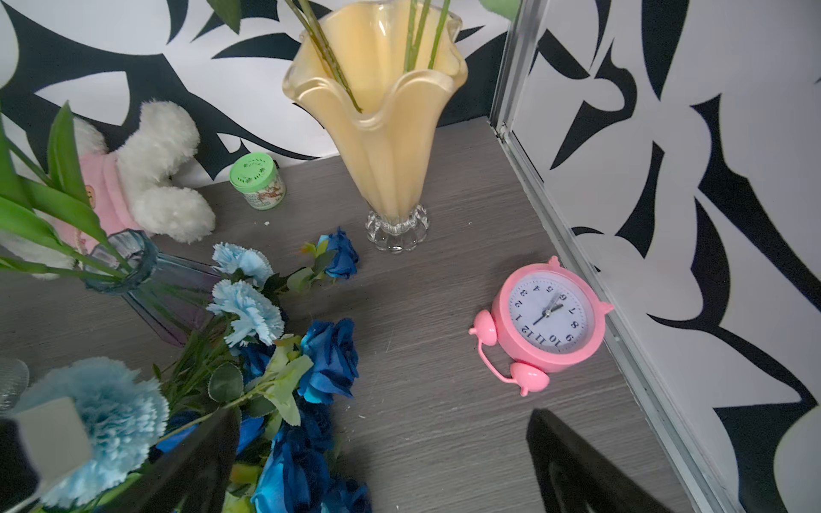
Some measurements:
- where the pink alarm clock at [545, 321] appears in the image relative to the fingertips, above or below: above
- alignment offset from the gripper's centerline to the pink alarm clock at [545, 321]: right: 160 mm, down: 106 mm
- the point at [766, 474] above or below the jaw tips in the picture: below
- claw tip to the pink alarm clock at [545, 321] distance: 268 mm
